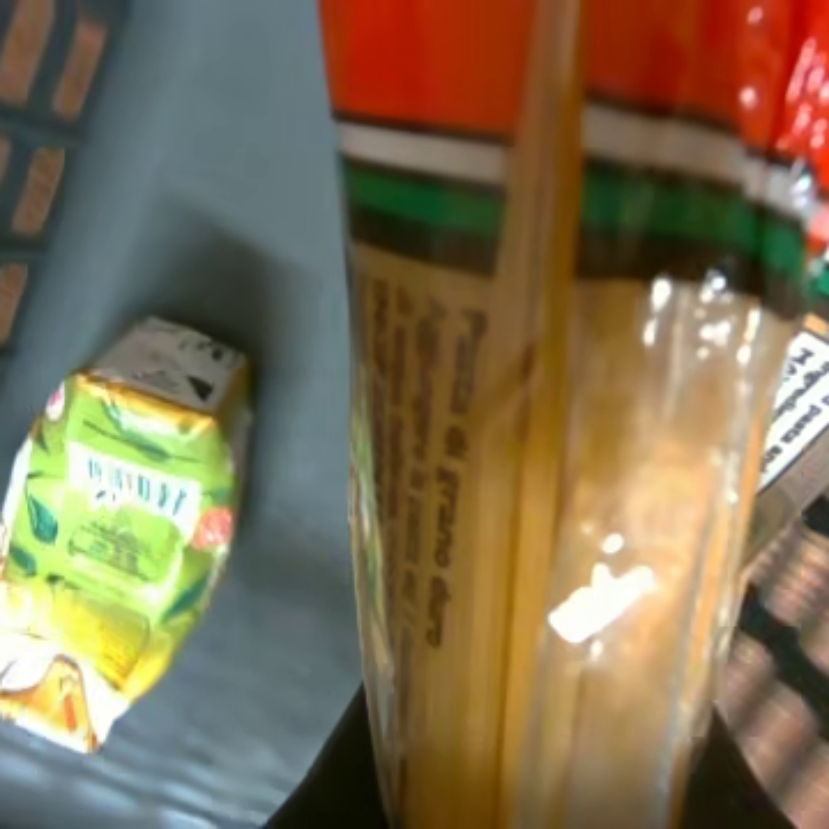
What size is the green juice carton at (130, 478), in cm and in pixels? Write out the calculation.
Physical span ≈ 13.4 cm
Edge pixels: (45, 735), (182, 325)
Apparent span = sqrt((182 - 45)^2 + (735 - 325)^2) = 432 px
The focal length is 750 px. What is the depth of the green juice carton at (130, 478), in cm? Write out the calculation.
Distance = focal length * physical span / apparent span = 750 * 13.4 / 432 = 23.3 cm
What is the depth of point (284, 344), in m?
0.255
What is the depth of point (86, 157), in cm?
22.5
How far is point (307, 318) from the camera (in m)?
0.253
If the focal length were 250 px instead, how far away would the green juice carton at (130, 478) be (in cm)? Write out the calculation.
Distance = focal length * physical span / apparent span = 250 * 13.4 / 432 = 7.8 cm
